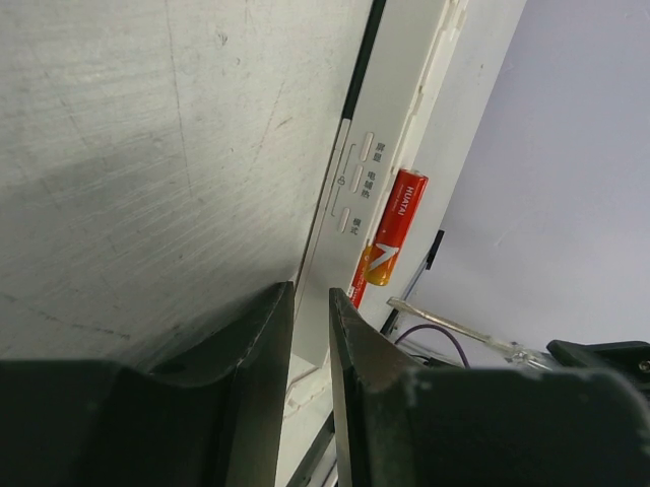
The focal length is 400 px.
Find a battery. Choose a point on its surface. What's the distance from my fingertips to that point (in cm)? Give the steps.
Where the fingertips would meet: at (309, 294), depth ≈ 14.9 cm
Battery: at (409, 185), depth ≈ 13.9 cm
Forward = object depth - fingertip depth = 13.9 - 14.9 = -1.0 cm
Right of the fingertips ≈ 3.5 cm
Down from the fingertips ≈ -3.9 cm
Total distance = √(forward² + right² + down²) = √((-1.0)² + 3.5² + (-3.9)²) = 5.3 cm
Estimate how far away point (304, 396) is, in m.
0.26
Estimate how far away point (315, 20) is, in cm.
9.7
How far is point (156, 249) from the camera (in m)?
0.08
